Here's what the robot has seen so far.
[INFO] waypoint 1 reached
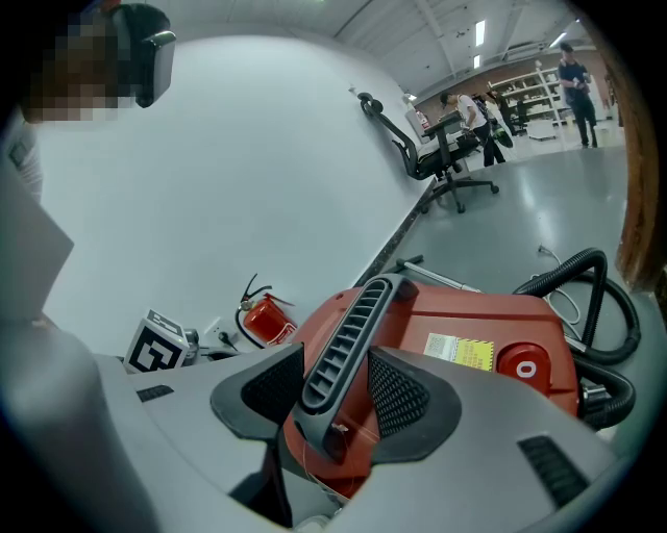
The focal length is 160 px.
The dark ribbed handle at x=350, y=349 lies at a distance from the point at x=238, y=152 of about 0.81 meters.
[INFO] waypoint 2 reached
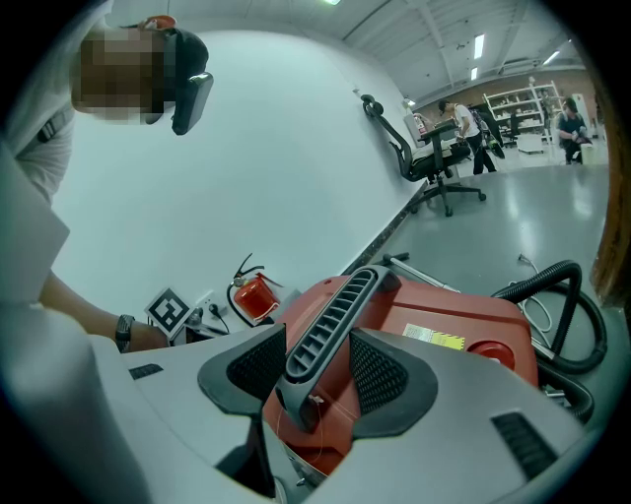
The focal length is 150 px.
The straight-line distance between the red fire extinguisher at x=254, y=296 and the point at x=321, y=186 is 0.65 meters.
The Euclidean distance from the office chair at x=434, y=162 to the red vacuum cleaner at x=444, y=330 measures 1.27 meters.
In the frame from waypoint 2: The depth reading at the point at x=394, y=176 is 1.21 meters.
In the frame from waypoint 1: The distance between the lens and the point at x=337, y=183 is 0.82 meters.
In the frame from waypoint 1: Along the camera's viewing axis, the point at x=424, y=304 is 0.13 meters out.
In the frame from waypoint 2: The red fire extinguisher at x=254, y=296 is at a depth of 0.48 meters.
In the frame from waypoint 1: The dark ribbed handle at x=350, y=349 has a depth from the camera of 0.11 meters.
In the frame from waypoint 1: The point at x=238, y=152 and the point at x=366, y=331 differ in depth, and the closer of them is the point at x=366, y=331.
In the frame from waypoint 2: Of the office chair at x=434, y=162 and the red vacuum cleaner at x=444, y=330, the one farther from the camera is the office chair.
